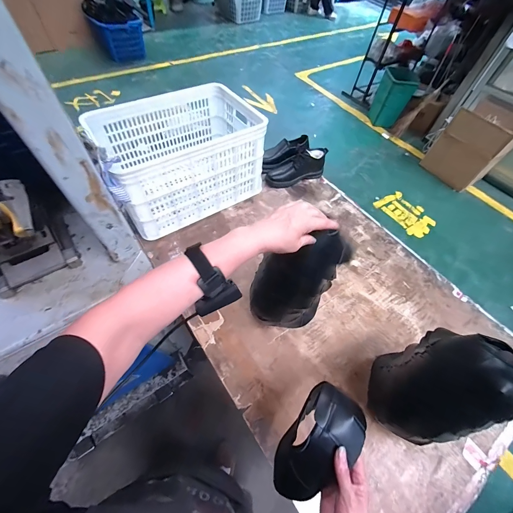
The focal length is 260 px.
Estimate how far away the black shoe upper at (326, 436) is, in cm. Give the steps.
Edges: (348, 396), (285, 498)
True span ~ 20.5 cm
Span in the image = sqrt((348 - 285)**2 + (498 - 396)**2) = 120 px
Depth = focal length * true span / span in the image = 260 * 20.5 / 120 = 44.4 cm
